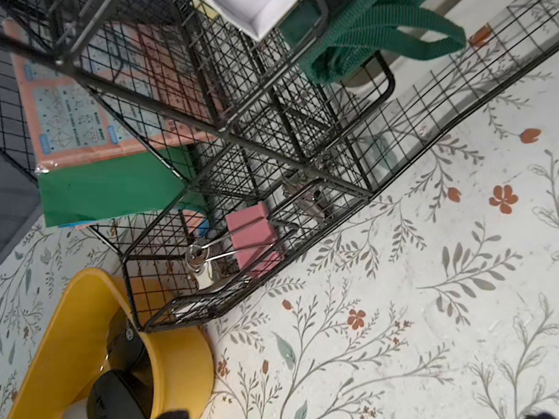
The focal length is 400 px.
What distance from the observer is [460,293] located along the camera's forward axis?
0.243 m

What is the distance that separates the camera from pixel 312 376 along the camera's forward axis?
310 mm

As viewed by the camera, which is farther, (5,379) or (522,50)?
(5,379)

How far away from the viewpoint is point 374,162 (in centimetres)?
29.3

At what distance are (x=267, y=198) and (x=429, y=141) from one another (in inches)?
6.00

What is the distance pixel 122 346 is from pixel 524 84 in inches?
15.61

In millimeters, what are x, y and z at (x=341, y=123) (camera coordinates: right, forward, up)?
(51, 315, 64)

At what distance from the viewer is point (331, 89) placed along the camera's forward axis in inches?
12.87

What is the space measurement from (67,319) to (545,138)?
17.09 inches

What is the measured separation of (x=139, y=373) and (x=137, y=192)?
0.165 m

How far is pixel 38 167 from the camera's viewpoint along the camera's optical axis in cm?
33.7

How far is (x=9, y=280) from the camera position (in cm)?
66.4

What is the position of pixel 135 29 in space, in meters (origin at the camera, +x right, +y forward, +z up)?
(-0.135, 0.431, 0.166)

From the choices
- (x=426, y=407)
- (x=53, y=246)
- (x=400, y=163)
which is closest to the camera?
(x=426, y=407)

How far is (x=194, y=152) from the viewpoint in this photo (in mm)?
417

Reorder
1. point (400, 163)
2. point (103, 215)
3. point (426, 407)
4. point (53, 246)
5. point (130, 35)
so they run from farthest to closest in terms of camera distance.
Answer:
point (53, 246)
point (130, 35)
point (103, 215)
point (400, 163)
point (426, 407)

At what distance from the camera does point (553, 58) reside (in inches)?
8.69

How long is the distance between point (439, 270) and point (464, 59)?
0.136 meters

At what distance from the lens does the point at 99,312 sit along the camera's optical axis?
17.31 inches

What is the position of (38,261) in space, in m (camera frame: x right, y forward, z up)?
(-0.313, 0.618, -0.064)

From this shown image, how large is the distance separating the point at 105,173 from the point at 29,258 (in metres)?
0.357

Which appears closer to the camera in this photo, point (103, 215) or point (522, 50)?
point (522, 50)

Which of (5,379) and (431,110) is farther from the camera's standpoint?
(5,379)
